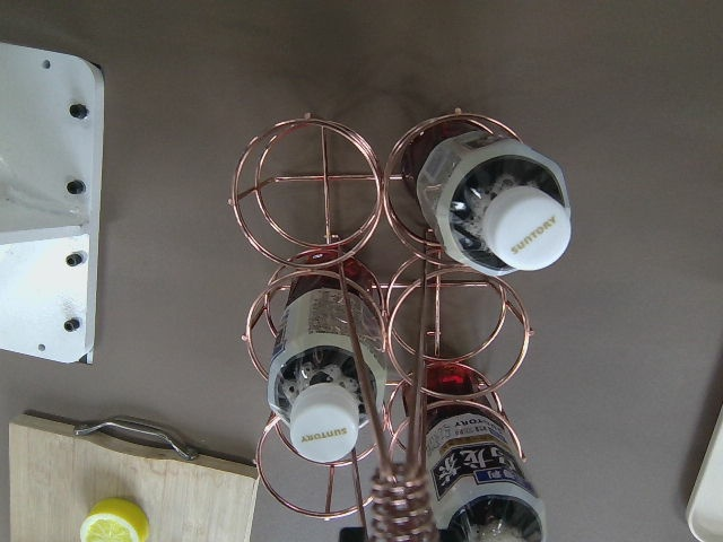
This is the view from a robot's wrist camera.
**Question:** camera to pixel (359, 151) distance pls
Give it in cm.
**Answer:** Estimated at 40.2 cm.

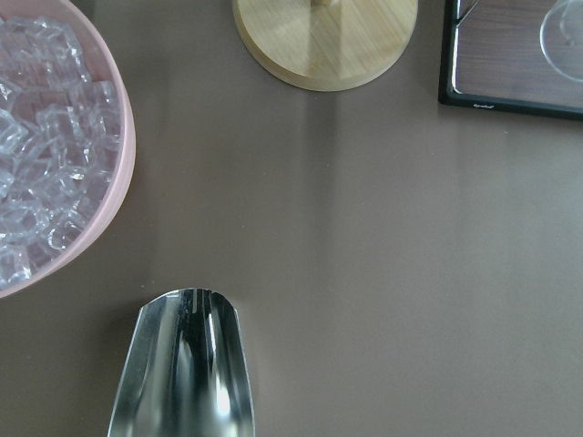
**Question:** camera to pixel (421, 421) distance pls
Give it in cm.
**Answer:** Estimated at 31.9 cm.

